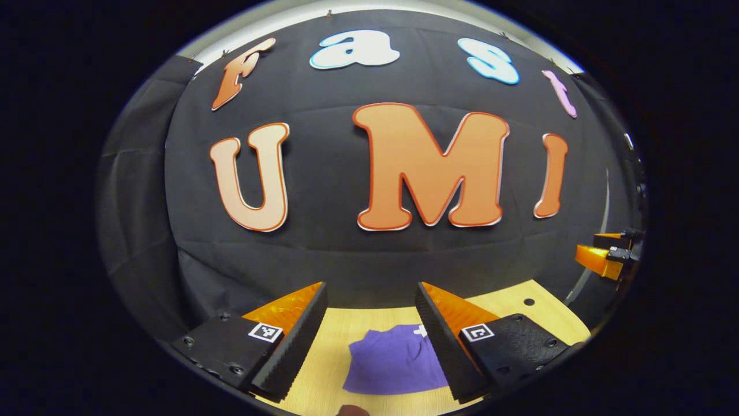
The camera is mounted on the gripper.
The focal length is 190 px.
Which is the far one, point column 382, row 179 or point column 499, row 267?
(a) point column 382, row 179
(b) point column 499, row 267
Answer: b
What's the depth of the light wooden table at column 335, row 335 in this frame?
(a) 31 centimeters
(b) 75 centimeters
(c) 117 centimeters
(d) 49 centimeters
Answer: d
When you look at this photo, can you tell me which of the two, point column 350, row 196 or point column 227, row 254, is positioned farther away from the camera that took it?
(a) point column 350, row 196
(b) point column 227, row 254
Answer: b
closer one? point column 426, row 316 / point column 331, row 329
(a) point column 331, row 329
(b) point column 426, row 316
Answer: b
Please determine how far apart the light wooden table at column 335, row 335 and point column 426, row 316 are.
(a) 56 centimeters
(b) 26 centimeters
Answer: a
